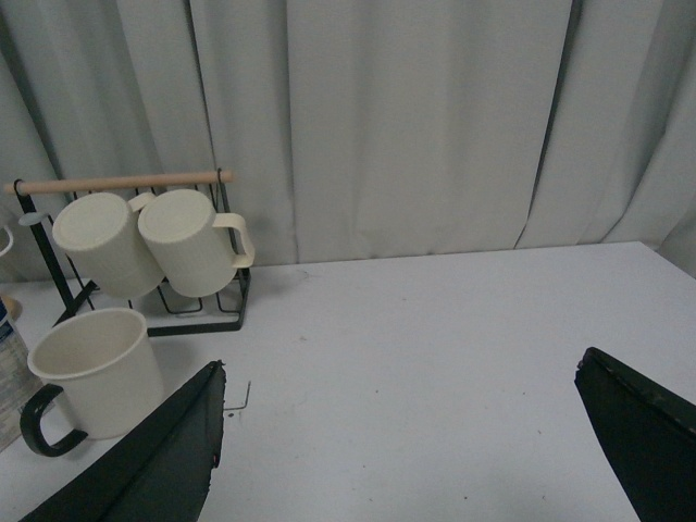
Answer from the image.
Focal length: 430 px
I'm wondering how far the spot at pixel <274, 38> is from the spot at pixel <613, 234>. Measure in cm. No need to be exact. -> Straight line: 59cm.
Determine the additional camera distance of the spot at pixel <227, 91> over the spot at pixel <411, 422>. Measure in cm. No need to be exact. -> The spot at pixel <227, 91> is 8cm farther back.
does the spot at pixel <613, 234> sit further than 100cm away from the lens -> no
